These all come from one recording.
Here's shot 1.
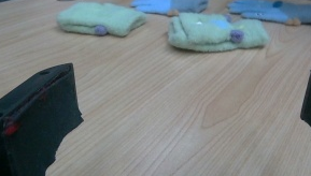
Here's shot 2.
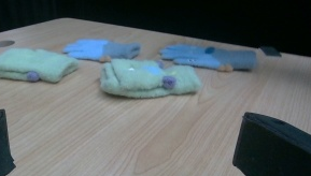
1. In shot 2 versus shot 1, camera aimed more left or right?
right
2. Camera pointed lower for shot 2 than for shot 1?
no
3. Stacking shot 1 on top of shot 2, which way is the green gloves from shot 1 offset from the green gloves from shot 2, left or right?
right
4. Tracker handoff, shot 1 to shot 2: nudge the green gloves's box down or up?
down
